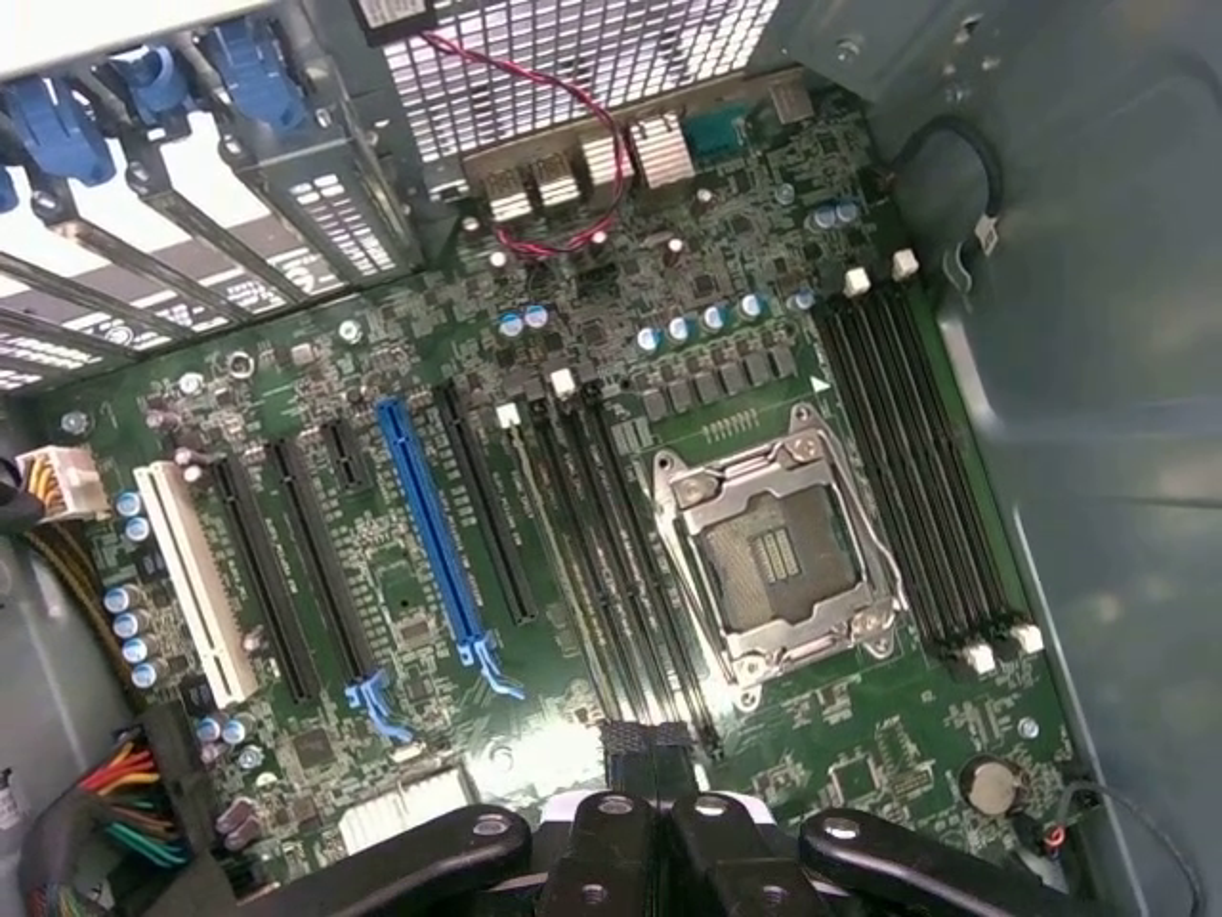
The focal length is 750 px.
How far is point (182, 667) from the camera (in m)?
0.26
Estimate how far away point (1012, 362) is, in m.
0.27
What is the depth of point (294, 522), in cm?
26.5
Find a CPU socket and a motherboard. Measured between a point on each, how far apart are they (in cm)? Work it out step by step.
CPU socket: pixel (783, 562), depth ≈ 28.4 cm
Motherboard: pixel (464, 514), depth ≈ 27.6 cm
Offset in the image plane ≈ 12.0 cm
Depth offset = 28.4 − 27.6 = 0.8 cm
Straight-line distance = √(offset in the image plane² + depth offset²) = √(12.0² + 0.8²) = 12.0 cm
